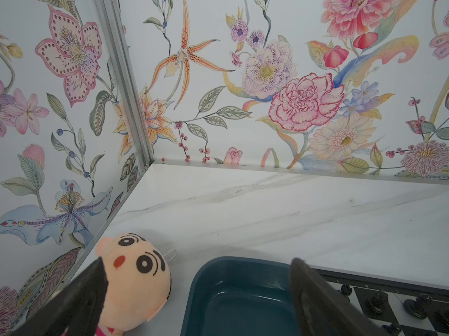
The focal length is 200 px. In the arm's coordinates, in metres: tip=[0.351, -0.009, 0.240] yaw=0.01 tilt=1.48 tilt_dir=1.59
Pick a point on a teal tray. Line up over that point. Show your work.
Teal tray: pixel (238, 294)
Where the gripper would land: below the image
Gap right in the image ≈ 0.047 m
Gap up in the image ≈ 0.093 m
Image right, in the arm's axes = (cos(yaw), sin(yaw)) = (cos(0.01), sin(0.01)) = (1.000, 0.010)
Image up, in the arm's axes = (-sin(yaw), cos(yaw)) = (-0.010, 1.000)
Move = gap right × image right + gap up × image up = 0.047 × (1.000, 0.010) + 0.093 × (-0.010, 1.000) = (0.046, 0.093) m
New position = tip + move = (0.351, -0.009) + (0.046, 0.093) = (0.397, 0.084) m
Distance to move = √(0.046² + 0.093²) = 0.104 m
Lined up already (within 0.02 m)? 0.104 ≥ 0.02, so no
